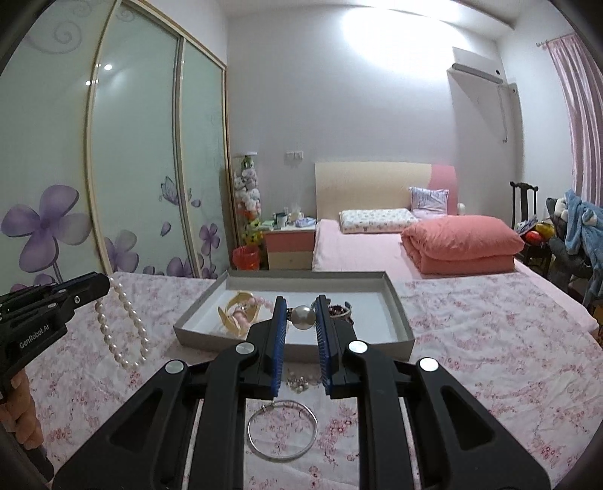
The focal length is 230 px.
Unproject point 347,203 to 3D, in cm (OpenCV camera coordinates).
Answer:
(43.7, -39.1, 214.1)

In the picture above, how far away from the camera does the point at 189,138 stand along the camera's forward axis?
4.914ft

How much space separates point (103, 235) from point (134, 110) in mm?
728

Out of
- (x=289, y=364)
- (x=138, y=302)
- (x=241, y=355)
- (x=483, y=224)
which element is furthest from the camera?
(x=483, y=224)

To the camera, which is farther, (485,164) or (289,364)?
(485,164)

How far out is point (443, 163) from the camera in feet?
6.430

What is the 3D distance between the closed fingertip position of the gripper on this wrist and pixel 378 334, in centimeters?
22.4

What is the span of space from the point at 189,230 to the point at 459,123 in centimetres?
278.2

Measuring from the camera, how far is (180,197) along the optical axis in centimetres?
147.4

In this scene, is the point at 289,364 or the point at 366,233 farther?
the point at 366,233

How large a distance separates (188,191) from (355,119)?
1633 millimetres

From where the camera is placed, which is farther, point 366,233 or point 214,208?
point 214,208

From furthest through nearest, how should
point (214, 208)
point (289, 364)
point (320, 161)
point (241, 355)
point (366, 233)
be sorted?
point (320, 161) > point (214, 208) > point (366, 233) > point (289, 364) > point (241, 355)

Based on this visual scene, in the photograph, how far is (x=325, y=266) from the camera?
1.288 metres

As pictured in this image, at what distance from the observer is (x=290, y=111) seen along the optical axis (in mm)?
2008

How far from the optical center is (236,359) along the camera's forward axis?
6.6cm

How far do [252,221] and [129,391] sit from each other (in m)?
2.055

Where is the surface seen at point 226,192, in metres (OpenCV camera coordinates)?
(-0.744, -0.528, 2.208)

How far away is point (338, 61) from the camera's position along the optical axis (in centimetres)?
178.7

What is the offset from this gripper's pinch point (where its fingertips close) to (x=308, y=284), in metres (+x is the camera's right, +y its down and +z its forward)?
(0.013, 0.038, 0.315)

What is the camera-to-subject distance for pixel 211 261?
1890mm

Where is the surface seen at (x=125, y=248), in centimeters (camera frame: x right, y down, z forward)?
(-92.1, 1.7, 96.8)

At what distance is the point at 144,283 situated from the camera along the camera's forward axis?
1.621 feet

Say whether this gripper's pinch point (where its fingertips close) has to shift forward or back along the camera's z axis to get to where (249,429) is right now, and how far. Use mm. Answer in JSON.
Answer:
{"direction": "forward", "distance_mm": 41}

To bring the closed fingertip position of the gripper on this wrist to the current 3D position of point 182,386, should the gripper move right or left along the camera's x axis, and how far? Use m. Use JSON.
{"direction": "left", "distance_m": 0.036}

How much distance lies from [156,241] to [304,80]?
1.974 m

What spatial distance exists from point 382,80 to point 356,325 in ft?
7.891
